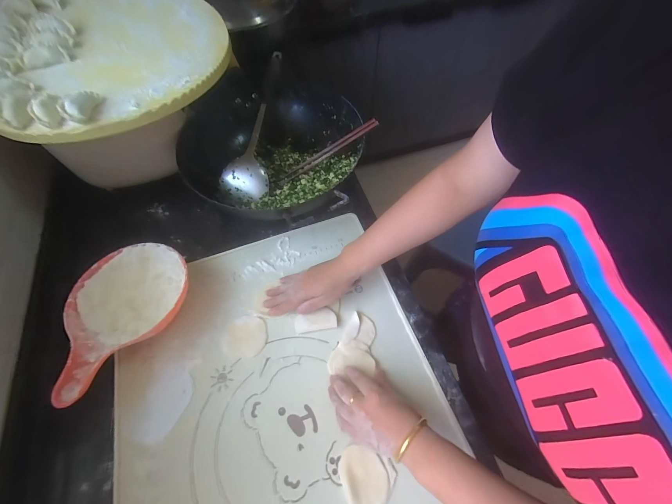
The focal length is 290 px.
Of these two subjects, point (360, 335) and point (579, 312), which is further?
point (360, 335)

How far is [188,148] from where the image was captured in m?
0.55

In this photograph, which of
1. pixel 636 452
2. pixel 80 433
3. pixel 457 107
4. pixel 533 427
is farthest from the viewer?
pixel 457 107

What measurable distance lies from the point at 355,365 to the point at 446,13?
1.28 m

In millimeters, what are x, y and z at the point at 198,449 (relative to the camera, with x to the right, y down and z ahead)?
(-183, 263, 387)

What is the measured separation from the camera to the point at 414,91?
1208 mm

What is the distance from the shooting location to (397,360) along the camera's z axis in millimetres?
431

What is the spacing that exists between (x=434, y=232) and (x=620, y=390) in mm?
267

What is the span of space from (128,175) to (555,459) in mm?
731

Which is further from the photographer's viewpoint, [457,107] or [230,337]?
[457,107]

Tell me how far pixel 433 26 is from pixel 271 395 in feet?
4.23

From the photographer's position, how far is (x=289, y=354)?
0.44 metres

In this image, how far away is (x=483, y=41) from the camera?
1173 millimetres

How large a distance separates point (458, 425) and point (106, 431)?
59.3 centimetres

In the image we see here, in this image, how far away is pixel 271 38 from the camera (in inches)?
29.84

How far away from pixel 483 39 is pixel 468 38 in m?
0.08

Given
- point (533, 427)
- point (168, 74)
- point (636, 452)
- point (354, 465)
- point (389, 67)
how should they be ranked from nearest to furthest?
1. point (636, 452)
2. point (533, 427)
3. point (354, 465)
4. point (168, 74)
5. point (389, 67)

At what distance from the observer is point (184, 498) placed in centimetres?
36.2

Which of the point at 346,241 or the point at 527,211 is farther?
the point at 346,241

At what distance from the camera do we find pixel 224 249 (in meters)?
0.53

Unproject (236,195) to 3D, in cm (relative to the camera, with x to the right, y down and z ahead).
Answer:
(-18.5, -10.5, 53.8)

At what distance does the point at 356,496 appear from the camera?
35.5 cm

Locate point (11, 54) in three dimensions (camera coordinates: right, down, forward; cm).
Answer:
(-49.1, -29.8, 44.1)
